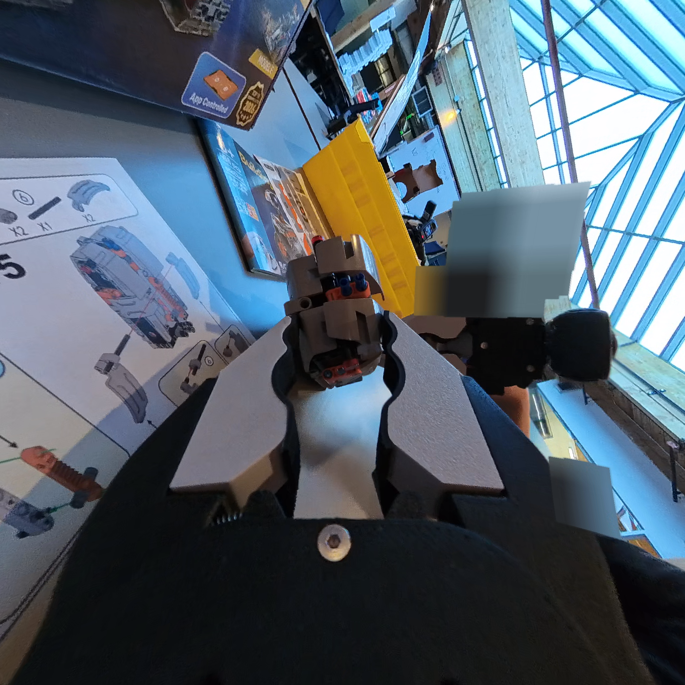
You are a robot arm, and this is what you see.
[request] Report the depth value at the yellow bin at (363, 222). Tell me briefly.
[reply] The camera is 44.0 cm from the yellow bin at (363, 222).
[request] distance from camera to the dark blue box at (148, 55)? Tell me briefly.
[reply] Roughly 11.8 cm from the viewpoint.
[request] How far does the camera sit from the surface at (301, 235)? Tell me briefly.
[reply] Maybe 31.7 cm.
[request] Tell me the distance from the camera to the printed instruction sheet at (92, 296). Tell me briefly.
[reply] Looks like 10.3 cm.
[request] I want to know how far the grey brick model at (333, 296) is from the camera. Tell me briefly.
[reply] Close to 14.0 cm.
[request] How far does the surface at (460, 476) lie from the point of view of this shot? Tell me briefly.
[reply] Roughly 6.4 cm.
